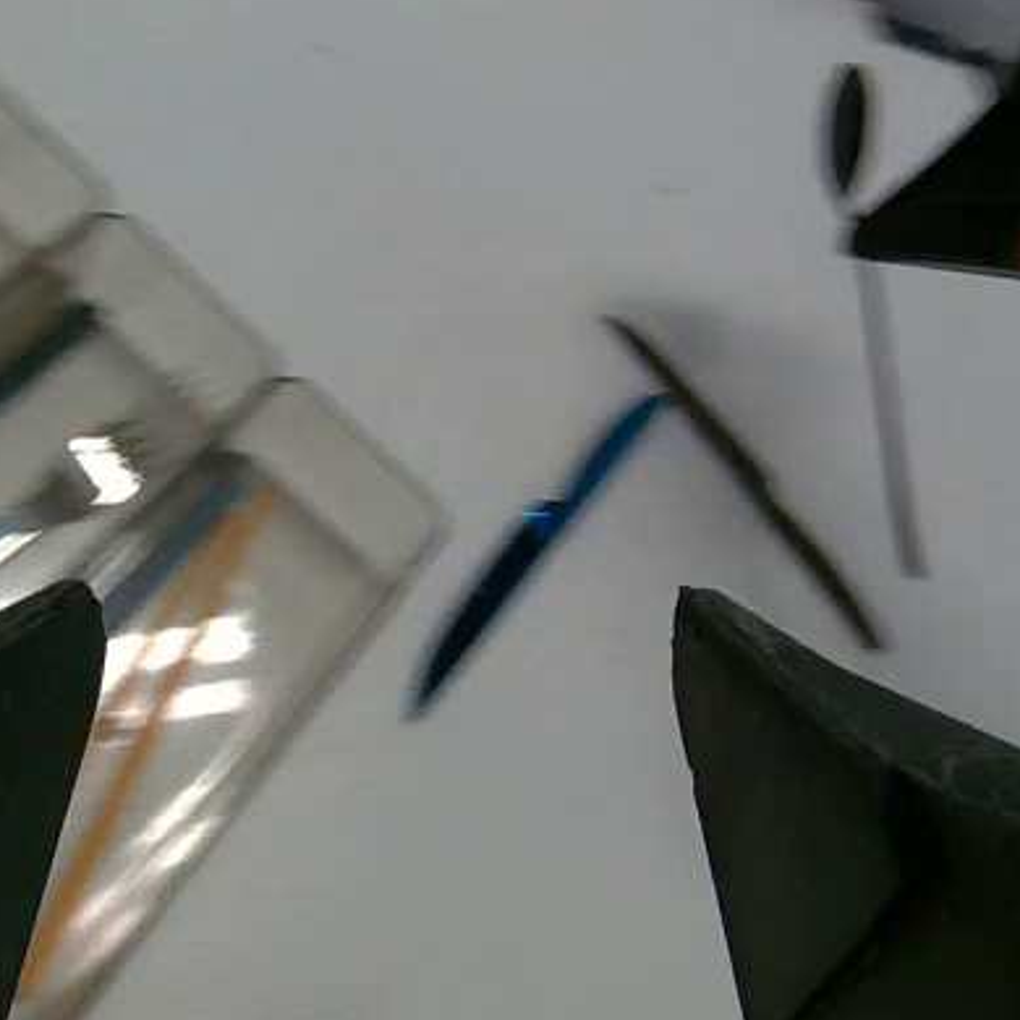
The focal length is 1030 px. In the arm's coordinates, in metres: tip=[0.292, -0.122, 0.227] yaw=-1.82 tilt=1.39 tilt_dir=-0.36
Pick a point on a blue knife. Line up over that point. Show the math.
Blue knife: at (540, 547)
Where the gripper would land: (60, 822)
Offset right in the image ~ 0.179 m
Offset up in the image ~ 0.128 m
Image right, in the arm's axes = (cos(yaw), sin(yaw)) = (cos(-1.82), sin(-1.82)) = (-0.247, -0.969)
Image up, in the arm's axes = (-sin(yaw), cos(yaw)) = (0.969, -0.247)
Move = offset right * image right + offset up * image up = 0.179 * (-0.247, -0.969) + 0.128 * (0.969, -0.247) = (0.080, -0.205) m
Target = tip + move = (0.292, -0.122) + (0.080, -0.205) = (0.372, -0.327) m
Length of the move = sqrt(0.080**2 + (-0.205)**2) = 0.220 m
Lined up before moving (within 0.02 m)? 0.220 >= 0.02, so no
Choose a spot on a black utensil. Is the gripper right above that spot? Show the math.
Black utensil: at (751, 482)
Where the gripper would land: (60, 822)
Offset right in the image ~ 0.305 m
Offset up in the image ~ 0.188 m
Image right, in the arm's axes = (cos(yaw), sin(yaw)) = (cos(-1.82), sin(-1.82)) = (-0.247, -0.969)
Image up, in the arm's axes = (-sin(yaw), cos(yaw)) = (0.969, -0.247)
Move = offset right * image right + offset up * image up = 0.305 * (-0.247, -0.969) + 0.188 * (0.969, -0.247) = (0.107, -0.342) m
Target = tip + move = (0.292, -0.122) + (0.107, -0.342) = (0.399, -0.464) m
Length of the move = sqrt(0.107**2 + (-0.342)**2) = 0.358 m
Lined up (within 0.02 m)? 0.358 >= 0.02, so no
